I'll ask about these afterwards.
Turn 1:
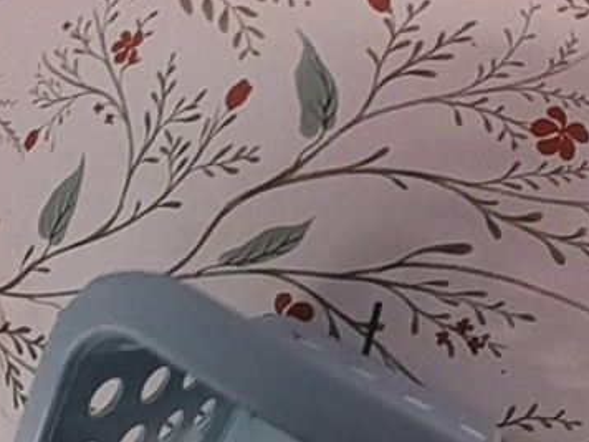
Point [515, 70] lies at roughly 0.141 m from the camera.
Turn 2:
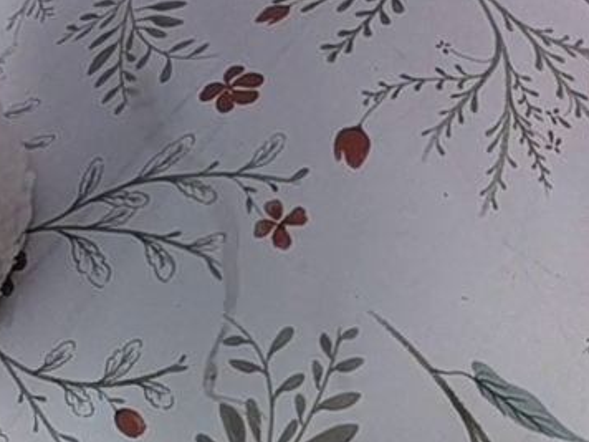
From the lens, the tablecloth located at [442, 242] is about 0.120 m away.
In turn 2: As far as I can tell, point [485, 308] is 0.111 m from the camera.
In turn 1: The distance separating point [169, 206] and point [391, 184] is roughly 0.068 m.
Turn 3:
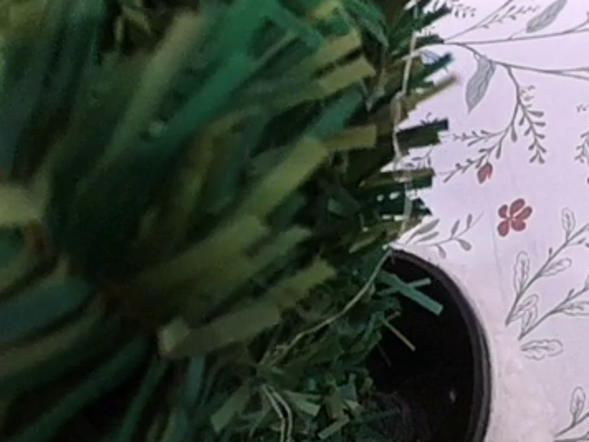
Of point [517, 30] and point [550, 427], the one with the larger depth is point [517, 30].
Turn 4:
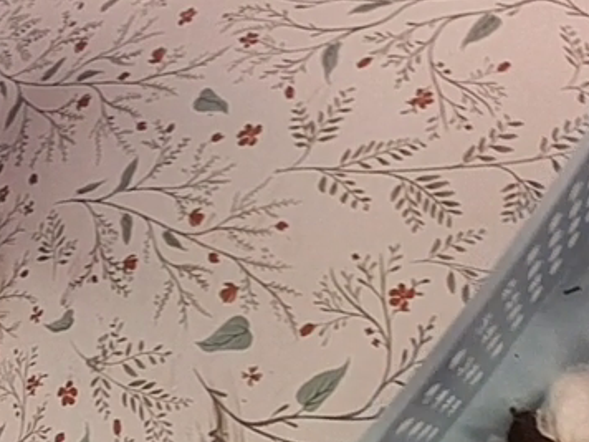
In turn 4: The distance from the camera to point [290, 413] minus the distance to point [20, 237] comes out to -0.133 m.
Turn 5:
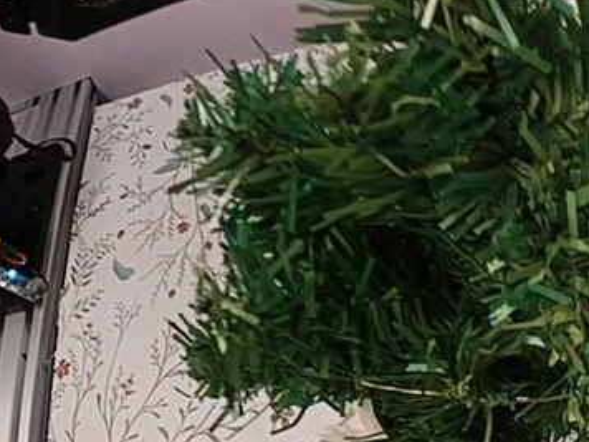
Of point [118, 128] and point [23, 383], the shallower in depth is point [23, 383].
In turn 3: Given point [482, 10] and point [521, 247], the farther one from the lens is point [482, 10].
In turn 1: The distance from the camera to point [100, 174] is 0.180 m.
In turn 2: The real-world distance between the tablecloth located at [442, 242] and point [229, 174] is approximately 0.054 m.
